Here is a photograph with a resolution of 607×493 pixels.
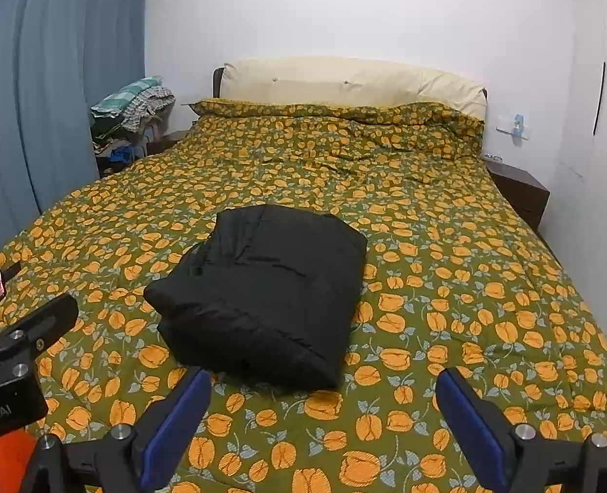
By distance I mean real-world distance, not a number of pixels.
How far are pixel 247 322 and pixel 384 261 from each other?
41.6 cm

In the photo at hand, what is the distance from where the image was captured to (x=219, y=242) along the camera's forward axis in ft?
1.66

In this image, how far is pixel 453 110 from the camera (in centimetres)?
135.5

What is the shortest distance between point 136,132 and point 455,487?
2522mm

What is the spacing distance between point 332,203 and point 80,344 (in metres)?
0.82

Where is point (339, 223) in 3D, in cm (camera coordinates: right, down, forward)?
(8.0, -5.2, 67.3)

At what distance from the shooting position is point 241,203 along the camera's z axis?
0.96 meters

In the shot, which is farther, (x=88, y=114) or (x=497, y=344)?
(x=88, y=114)

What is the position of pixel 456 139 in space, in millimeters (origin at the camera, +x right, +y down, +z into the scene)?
(804, -599, 1393)

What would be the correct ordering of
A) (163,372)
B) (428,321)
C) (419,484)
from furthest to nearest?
(428,321) > (163,372) > (419,484)

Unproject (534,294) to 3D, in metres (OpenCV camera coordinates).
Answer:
(0.565, 0.099, 0.566)

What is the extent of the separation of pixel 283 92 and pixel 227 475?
5.910 ft

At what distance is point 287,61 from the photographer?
159.8 centimetres

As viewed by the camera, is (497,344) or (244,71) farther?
(244,71)

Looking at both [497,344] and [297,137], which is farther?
[297,137]

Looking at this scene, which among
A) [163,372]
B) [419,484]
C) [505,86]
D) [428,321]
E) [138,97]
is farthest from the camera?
[138,97]

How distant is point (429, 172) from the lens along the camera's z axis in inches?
48.41

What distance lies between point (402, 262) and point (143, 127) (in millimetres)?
2170

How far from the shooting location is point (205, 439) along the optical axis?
343 millimetres

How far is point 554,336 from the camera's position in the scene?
0.45 meters

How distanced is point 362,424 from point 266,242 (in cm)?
33.4

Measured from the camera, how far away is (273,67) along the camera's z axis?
63.88 inches

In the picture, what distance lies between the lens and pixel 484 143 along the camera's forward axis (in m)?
1.61
